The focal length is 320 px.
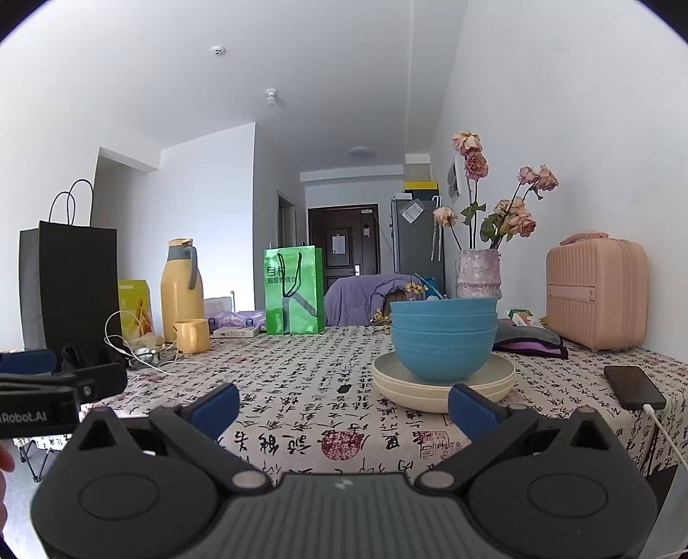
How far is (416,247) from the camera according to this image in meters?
3.41

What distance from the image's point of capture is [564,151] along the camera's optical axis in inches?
29.95

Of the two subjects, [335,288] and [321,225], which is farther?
[321,225]

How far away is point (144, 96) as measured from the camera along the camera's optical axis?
6.656 ft

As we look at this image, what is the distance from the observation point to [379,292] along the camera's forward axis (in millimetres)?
1601

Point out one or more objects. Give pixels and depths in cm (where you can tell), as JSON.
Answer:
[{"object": "phone", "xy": [634, 387]}, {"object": "bowls", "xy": [442, 344], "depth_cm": 35.8}]

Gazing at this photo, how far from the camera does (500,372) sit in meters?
0.40

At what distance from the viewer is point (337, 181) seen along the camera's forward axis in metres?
5.01

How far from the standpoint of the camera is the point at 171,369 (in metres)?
0.57

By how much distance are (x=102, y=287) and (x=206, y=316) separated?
1.452ft

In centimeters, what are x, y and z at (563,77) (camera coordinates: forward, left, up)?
(61.4, -68.2, 72.9)

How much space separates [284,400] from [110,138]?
11.821ft

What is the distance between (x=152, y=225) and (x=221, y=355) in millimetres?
3485

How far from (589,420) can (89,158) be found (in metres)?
3.59

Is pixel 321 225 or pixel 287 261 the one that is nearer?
pixel 287 261

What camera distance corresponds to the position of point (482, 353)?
0.37 meters

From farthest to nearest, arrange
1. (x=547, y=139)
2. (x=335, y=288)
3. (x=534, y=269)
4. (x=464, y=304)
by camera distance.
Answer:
(x=335, y=288)
(x=534, y=269)
(x=547, y=139)
(x=464, y=304)

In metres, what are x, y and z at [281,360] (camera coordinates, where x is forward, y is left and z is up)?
(0.644, 0.132, -0.102)
